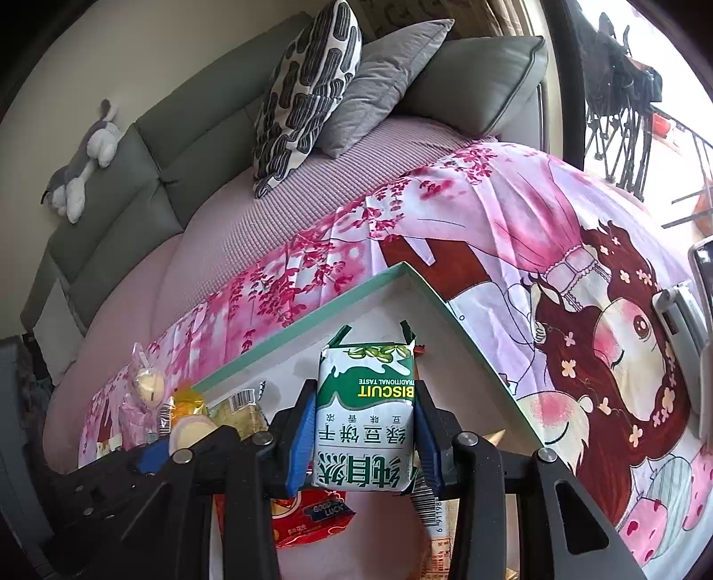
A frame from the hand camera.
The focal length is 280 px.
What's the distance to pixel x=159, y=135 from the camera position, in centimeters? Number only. 64.0
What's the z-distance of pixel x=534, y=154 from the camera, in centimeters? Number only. 28.1
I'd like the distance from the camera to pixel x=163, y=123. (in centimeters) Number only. 61.8
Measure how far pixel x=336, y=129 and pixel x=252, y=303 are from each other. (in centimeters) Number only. 34.5
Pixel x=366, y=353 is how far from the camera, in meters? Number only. 0.113
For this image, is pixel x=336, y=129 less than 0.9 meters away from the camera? yes
